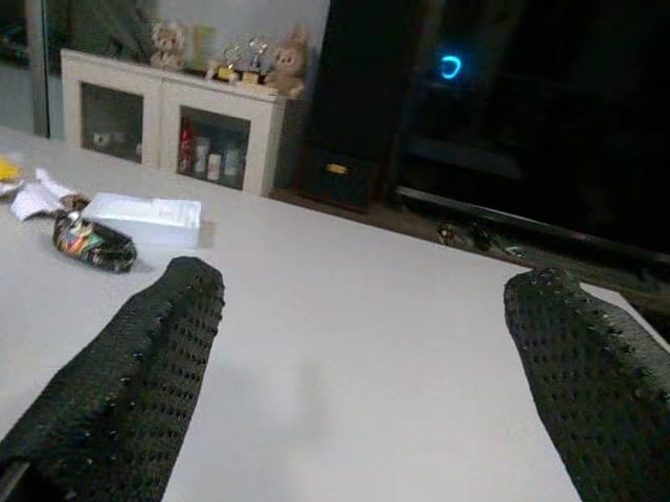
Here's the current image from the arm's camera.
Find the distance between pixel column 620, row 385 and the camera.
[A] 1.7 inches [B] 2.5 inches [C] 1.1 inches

B

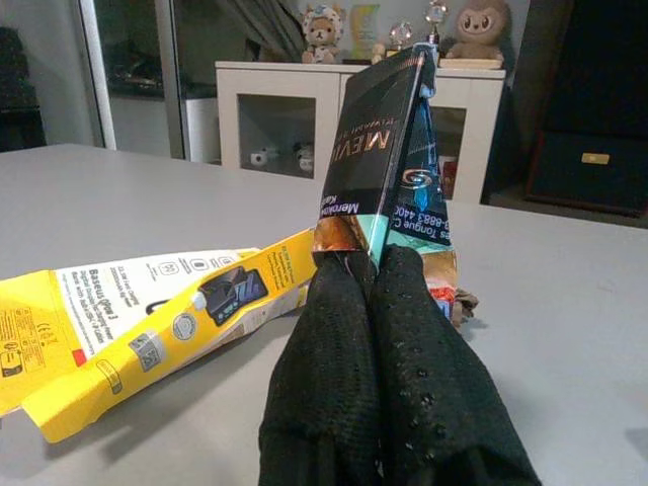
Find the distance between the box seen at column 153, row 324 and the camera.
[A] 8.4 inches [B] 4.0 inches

A

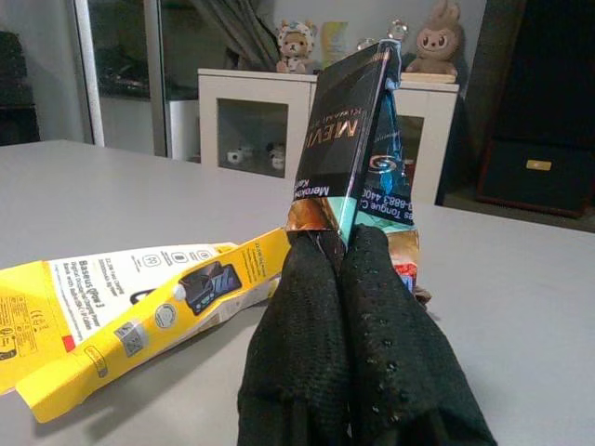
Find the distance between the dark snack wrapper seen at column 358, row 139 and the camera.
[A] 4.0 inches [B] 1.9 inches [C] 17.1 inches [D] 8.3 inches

A

